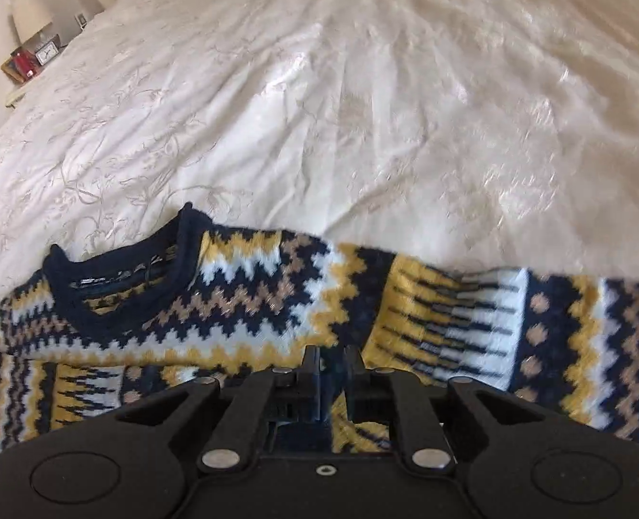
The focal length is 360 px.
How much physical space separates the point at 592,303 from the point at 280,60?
39.0 cm

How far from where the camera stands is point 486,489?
0.143 ft

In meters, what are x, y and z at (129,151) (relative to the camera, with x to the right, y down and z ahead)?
(-0.218, -0.125, 0.355)

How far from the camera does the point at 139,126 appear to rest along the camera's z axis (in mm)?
383

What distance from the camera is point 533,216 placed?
8.17 inches

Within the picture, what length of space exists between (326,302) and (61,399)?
0.734ft

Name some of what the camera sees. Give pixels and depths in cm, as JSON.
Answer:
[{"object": "sweater", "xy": [275, 312], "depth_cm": 21.9}]

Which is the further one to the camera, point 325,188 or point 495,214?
point 325,188

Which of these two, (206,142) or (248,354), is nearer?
(248,354)

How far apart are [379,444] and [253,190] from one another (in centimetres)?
20.5

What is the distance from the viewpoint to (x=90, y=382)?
21.3cm

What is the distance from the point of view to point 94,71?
1.863ft

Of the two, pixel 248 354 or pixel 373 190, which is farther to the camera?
pixel 373 190

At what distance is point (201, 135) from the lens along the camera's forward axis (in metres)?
0.33

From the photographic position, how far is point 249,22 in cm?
50.0

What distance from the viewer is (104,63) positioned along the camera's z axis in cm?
57.3

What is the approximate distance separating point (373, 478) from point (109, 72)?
74.9cm

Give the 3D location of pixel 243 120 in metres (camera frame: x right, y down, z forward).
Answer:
(-0.073, -0.133, 0.317)
